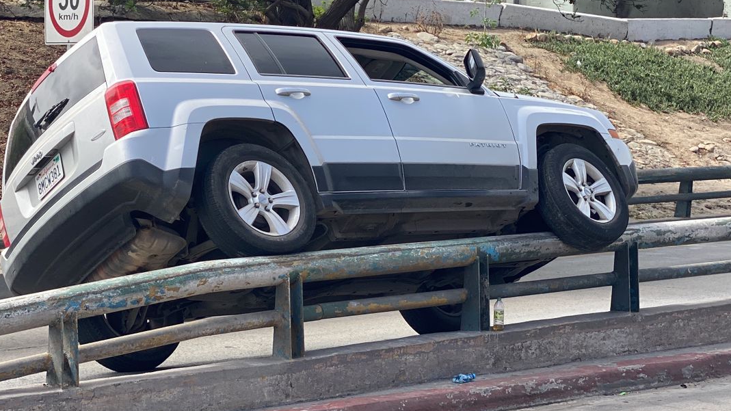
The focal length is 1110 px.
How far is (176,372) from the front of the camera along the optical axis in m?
5.84

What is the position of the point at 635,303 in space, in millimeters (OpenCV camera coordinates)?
(1862, 674, 7757)

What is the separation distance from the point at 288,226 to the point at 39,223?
1483 millimetres

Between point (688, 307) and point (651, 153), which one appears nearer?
point (688, 307)

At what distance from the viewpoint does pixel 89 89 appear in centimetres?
638

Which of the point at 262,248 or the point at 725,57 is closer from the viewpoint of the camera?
the point at 262,248

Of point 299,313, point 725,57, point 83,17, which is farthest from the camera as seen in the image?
point 725,57

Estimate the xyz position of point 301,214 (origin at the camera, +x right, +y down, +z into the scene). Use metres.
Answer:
(-0.38, 0.05, 6.53)

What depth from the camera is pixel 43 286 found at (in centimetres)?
672

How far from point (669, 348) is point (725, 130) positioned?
2014 centimetres

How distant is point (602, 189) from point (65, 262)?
3.77 m

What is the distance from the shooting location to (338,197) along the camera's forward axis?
6703 millimetres

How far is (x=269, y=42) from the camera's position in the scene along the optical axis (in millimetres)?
7099

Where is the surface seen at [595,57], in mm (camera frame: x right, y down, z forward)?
(5900, -3801, 28737)

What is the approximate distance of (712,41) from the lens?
33.1 m

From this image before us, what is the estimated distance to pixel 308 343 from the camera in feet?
28.4

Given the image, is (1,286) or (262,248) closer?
(262,248)

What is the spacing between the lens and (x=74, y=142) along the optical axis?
20.7 feet

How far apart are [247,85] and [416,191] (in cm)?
129

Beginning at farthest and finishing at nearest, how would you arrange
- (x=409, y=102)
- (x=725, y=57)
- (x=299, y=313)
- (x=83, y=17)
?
(x=725, y=57) → (x=83, y=17) → (x=409, y=102) → (x=299, y=313)

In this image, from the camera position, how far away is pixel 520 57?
27.5 meters

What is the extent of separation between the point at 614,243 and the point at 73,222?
366 cm

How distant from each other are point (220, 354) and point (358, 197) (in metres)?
2.31
